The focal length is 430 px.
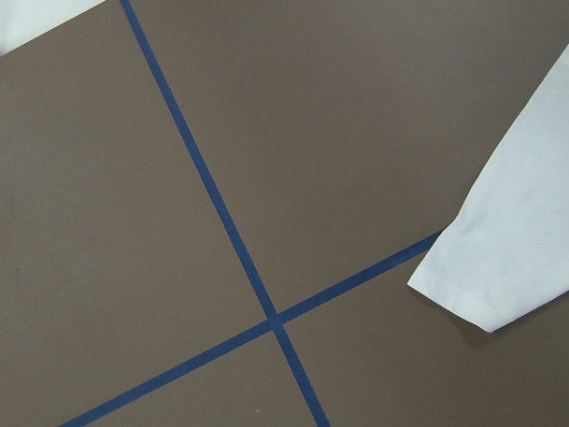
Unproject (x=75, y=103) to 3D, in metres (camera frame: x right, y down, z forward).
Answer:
(-0.225, -0.119, 0.466)

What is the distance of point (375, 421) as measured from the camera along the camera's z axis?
0.364 meters

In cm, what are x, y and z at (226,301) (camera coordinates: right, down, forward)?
(-5.3, 8.1, 40.1)

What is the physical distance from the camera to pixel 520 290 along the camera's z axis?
366 mm

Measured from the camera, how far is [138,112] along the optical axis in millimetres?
454

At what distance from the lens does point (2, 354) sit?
1.360 ft

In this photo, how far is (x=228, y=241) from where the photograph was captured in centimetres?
41.3

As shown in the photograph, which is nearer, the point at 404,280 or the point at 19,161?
the point at 404,280

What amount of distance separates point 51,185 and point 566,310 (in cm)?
49.7

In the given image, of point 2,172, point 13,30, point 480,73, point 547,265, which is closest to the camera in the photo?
point 547,265

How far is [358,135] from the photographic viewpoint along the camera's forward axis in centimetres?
42.0

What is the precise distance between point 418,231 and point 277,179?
0.458 feet

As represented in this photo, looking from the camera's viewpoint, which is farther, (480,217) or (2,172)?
(2,172)

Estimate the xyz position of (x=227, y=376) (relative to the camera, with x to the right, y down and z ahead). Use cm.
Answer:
(-5.1, 14.5, 38.6)

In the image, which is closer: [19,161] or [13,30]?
[19,161]

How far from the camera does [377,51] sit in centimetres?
43.7

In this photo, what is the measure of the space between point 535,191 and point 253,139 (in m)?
0.264

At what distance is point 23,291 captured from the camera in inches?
16.78

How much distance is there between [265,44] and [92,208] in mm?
245

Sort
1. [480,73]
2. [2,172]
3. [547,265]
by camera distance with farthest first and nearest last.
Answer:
1. [2,172]
2. [480,73]
3. [547,265]

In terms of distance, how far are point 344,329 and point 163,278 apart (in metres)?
0.175

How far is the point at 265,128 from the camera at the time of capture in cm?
43.3

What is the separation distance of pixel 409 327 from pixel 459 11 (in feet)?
1.029
